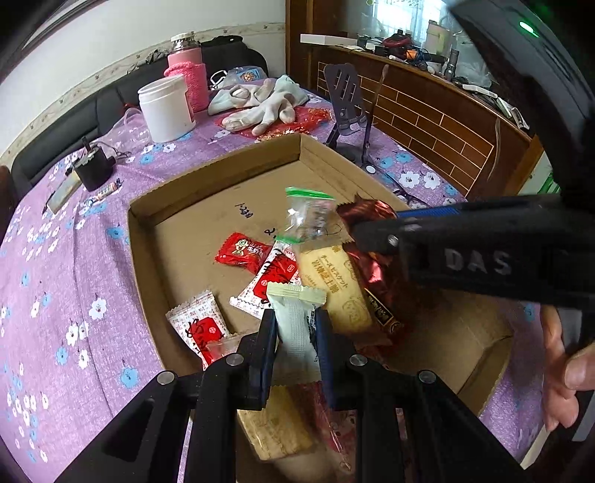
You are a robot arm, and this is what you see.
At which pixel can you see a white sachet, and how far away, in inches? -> (295, 334), 4.3 inches
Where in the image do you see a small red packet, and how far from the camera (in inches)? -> (241, 252), 6.7 inches
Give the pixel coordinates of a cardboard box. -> (223, 167)
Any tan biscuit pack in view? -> yes
